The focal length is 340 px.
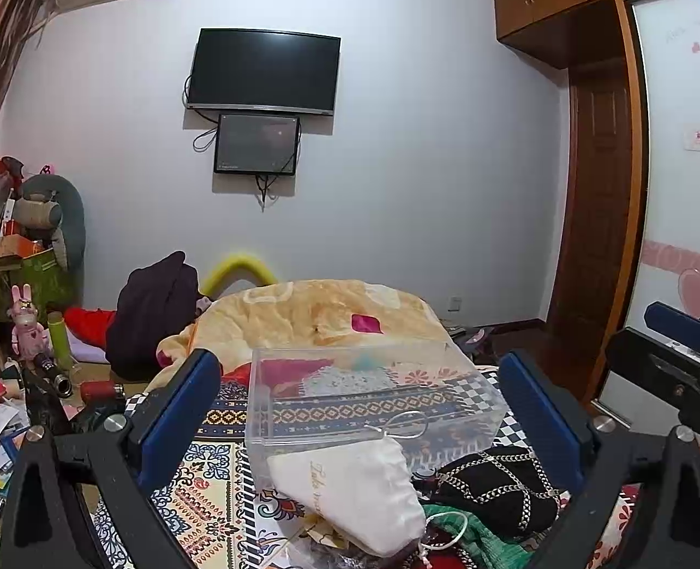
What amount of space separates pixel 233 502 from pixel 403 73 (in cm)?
194.1

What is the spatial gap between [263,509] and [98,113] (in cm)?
188.8

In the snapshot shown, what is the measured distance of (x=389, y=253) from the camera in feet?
6.10

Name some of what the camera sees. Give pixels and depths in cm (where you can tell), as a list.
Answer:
- black chain-trimmed pouch (502, 488)
- white drawstring pouch (355, 493): 20.3 cm
- clear plastic box (360, 395)
- patterned bedspread (208, 499): 24.9 cm
- yellow blanket (317, 313): 93.3 cm
- green cloth (486, 543)

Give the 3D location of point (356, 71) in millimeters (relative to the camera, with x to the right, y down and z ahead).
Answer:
(27, -1114, 1511)

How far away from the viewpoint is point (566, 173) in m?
2.00

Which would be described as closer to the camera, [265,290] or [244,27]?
[265,290]

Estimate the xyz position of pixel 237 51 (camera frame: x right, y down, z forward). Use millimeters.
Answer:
(-563, -1112, 1267)

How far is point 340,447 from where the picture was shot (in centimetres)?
25.3

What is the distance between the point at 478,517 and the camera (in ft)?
0.67

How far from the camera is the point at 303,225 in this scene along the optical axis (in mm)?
1686

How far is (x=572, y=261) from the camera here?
2014 mm

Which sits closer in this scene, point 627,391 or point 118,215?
point 627,391

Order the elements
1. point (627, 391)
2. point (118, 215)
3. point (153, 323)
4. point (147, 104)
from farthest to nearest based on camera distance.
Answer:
point (118, 215)
point (147, 104)
point (627, 391)
point (153, 323)

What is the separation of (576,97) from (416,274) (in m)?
1.82

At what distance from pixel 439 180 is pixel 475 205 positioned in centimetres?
30.5

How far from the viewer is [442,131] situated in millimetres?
1729

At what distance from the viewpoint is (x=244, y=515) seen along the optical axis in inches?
9.44
